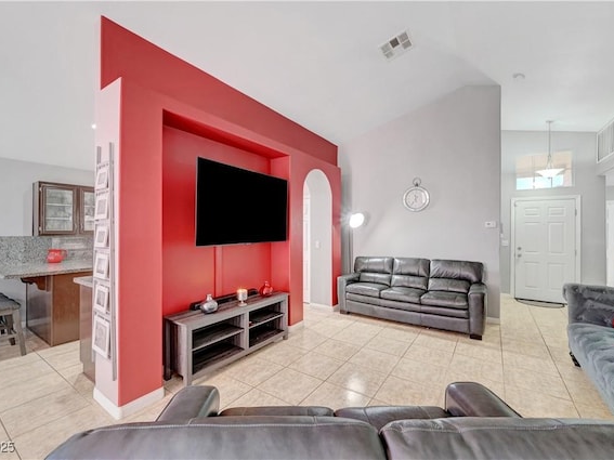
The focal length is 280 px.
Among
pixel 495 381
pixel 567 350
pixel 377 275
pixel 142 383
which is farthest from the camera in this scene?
pixel 377 275

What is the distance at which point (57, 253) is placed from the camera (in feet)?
11.9

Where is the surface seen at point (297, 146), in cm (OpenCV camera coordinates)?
(-15, -125, 418)

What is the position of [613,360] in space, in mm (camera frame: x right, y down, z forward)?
(2041, 874, 1921)

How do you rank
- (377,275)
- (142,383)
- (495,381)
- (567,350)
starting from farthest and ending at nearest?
1. (377,275)
2. (567,350)
3. (495,381)
4. (142,383)

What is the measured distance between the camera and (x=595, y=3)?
2.35 meters

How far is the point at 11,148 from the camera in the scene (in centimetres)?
320

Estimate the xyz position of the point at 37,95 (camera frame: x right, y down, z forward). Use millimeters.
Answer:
(-2438, -1213, 2458)

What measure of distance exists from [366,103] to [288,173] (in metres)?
1.70

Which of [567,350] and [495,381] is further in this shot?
[567,350]

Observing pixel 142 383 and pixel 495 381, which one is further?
pixel 495 381

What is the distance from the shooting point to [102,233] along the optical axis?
6.64 feet

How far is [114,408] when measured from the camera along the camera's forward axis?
1.98 metres

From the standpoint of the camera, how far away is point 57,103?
8.49ft

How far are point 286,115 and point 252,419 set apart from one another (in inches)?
149

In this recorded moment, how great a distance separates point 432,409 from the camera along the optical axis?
136 centimetres

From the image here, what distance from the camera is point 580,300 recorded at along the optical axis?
2719 millimetres

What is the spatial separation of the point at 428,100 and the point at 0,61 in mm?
4918

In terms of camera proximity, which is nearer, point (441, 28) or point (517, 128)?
point (441, 28)

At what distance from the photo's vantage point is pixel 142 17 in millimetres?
2138

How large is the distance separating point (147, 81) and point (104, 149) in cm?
75

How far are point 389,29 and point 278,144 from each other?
164 cm

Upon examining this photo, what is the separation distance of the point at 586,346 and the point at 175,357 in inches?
130
